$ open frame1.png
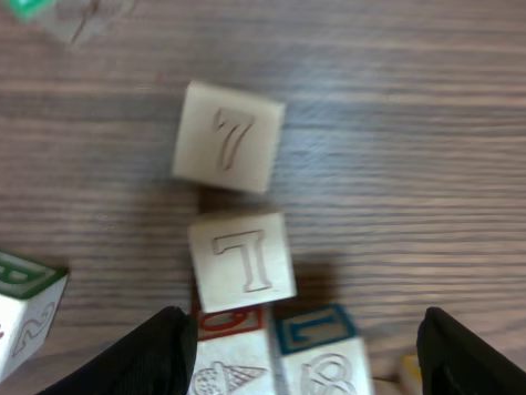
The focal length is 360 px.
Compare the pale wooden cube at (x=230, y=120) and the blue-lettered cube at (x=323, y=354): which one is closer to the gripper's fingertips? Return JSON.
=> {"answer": "blue-lettered cube"}
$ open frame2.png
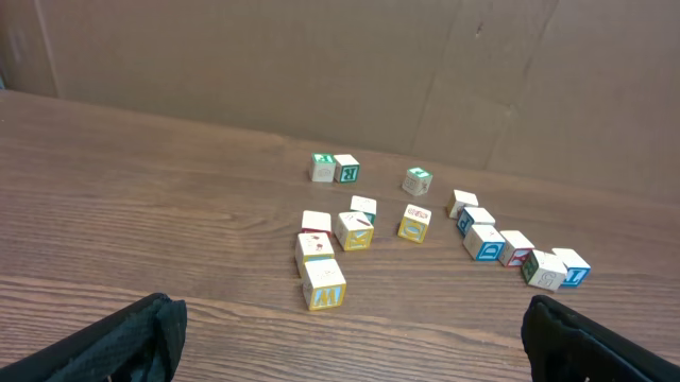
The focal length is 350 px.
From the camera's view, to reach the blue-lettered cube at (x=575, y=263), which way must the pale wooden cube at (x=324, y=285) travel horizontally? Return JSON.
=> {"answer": "right"}
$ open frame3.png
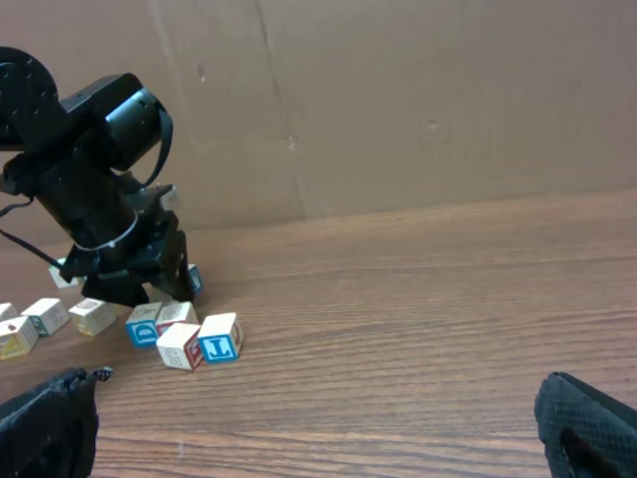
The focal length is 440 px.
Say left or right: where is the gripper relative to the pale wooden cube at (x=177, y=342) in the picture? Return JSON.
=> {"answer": "right"}
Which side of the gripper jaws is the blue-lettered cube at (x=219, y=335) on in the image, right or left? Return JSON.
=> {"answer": "left"}
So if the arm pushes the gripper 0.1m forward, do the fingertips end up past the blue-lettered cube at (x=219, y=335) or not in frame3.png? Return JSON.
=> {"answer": false}
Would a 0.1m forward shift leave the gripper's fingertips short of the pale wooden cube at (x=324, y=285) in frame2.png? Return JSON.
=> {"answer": true}
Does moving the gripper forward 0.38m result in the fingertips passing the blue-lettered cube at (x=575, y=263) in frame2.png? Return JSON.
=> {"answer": true}
